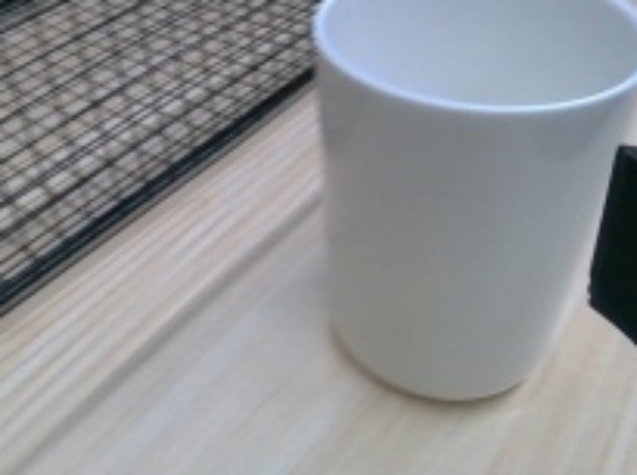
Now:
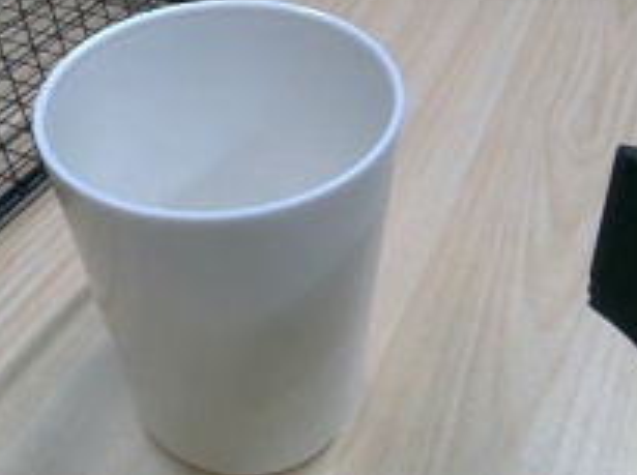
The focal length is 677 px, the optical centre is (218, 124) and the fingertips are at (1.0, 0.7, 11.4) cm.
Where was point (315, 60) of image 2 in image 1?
[548, 19]
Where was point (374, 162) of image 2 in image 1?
[618, 95]
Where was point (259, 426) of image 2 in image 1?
[451, 354]
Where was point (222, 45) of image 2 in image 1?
[452, 3]
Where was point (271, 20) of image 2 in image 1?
out of view
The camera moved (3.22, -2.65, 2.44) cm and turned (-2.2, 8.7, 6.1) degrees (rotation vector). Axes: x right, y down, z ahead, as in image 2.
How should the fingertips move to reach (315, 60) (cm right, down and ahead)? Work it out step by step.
Same point in image 1: (548, 19)
Lens distortion: small
With the camera's turn undone = (548, 19) rotated by (2.2, -8.7, -6.1) degrees = (417, -28)
Shift in x = 417 - 315 = 102 px
Pixels from centre = 417 - 218 = 199 px
Depth = (focal length · move right - pixels from centre · move ahead) / shift = (677 · 3.22 - 199 · 2.44) / 102 = (2179.94 - 485.56) / 102 = 1694.38 / 102 = 16.6 cm
Right of the camera = (x - centre x) · depth / focal length = (315 - 218) · 16.6 / 677 = 2.4 cm
Down from the camera = (y - centre y) · depth / focal length = (60 - 124) · 16.6 / 677 = -1.6 cm
Offset = (right, down, depth) - fingertips = (2.4, -1.6, 16.6) - (1.0, 0.7, 11.4) = (1.4, -2.3, 5.2) cm
Is that point where the fingertips would close? no
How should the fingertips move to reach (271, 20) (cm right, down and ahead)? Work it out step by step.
Same point in image 1: out of view, so can't triangulate
Estimated depth ≈ 16.1 cm
Right of the camera = (x - centre x) · depth / focal length = (271 - 218) · 16.1 / 677 = 1.3 cm
Down from the camera = (y - centre y) · depth / focal length = (20 - 124) · 16.1 / 677 = -2.5 cm
Offset = (right, down, depth) - fingertips = (1.3, -2.5, 16.1) - (1.0, 0.7, 11.4) = (0.3, -3.2, 4.7) cm
Is that point where the fingertips would close? no
